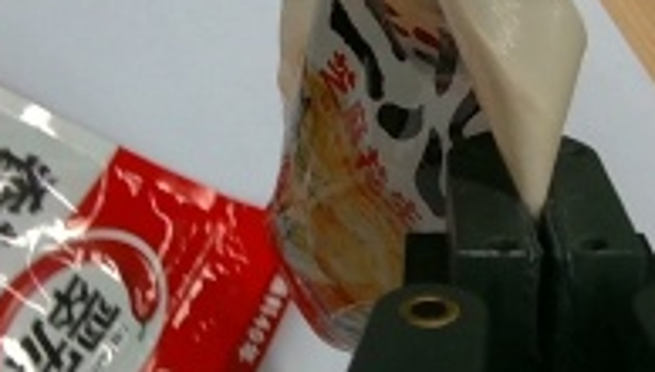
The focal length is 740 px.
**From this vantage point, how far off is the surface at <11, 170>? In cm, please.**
33

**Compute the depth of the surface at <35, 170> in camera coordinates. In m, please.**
0.33

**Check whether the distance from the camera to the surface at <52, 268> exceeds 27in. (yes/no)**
no

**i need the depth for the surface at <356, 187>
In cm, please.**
15

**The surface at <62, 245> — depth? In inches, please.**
13

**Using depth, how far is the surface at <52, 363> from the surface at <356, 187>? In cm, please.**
20

